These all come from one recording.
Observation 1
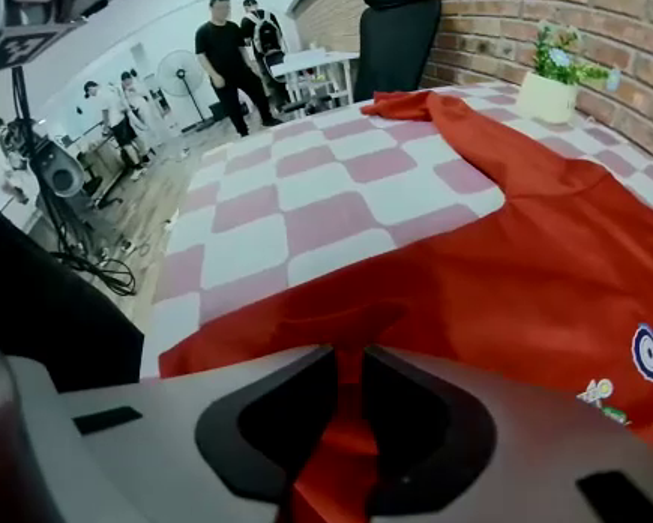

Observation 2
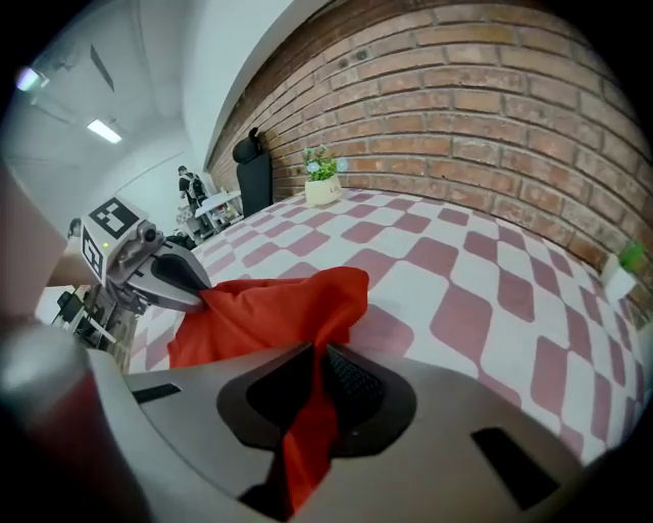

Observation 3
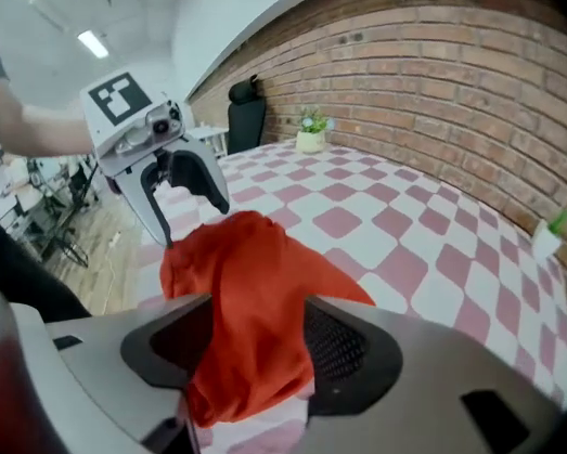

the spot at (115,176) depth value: 10.7 cm
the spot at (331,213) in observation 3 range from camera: 32.8 cm
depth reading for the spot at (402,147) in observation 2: 34.3 cm
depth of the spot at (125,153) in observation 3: 11.0 cm
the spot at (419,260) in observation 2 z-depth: 21.3 cm
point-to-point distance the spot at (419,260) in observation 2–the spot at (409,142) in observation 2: 35.6 cm
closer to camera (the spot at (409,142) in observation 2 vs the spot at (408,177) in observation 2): The spot at (409,142) in observation 2
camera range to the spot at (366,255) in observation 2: 24.7 cm
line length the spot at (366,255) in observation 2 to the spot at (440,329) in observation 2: 15.2 cm
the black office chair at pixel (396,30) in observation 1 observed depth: 54.7 cm
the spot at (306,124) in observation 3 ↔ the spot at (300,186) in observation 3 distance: 31.5 cm
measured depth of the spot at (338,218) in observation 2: 37.6 cm
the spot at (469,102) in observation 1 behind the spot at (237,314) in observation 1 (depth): 17.9 cm
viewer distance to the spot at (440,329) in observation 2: 13.2 cm
